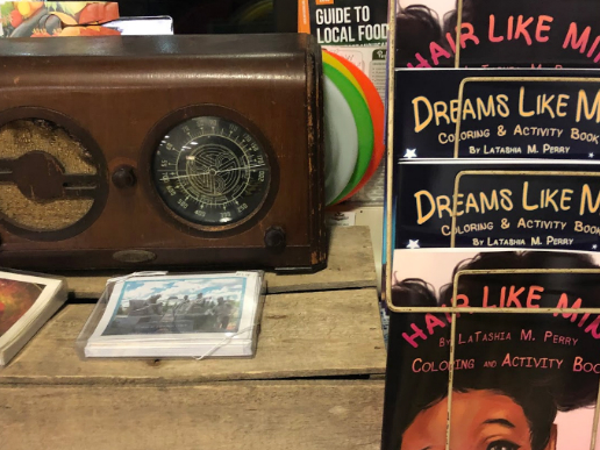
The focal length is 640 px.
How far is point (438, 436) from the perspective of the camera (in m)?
0.72

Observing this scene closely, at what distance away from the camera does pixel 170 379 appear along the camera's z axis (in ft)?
2.29

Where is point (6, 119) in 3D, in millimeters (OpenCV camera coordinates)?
(-347, -125, 771)

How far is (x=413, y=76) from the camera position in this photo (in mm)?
655

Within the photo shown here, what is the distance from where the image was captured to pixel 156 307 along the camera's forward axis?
0.77 metres

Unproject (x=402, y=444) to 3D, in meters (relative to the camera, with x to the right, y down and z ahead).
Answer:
(0.11, 0.24, 0.72)

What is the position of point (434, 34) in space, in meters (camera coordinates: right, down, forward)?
(0.14, -0.20, 0.68)

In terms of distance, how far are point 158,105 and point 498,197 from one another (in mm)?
400

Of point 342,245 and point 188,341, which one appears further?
point 342,245

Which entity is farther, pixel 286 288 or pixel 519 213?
pixel 286 288

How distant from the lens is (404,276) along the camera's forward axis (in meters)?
0.66

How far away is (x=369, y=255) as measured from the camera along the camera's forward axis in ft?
3.01

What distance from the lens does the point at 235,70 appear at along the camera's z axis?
0.75 meters

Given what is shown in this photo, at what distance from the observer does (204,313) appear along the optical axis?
759 mm

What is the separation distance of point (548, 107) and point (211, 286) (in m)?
0.44

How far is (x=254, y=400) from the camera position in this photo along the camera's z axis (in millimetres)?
711

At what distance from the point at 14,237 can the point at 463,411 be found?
590 millimetres

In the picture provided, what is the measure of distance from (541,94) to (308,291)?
1.24 ft

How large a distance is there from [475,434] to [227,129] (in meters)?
0.45

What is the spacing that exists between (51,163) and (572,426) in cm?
68

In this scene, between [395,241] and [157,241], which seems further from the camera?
[157,241]
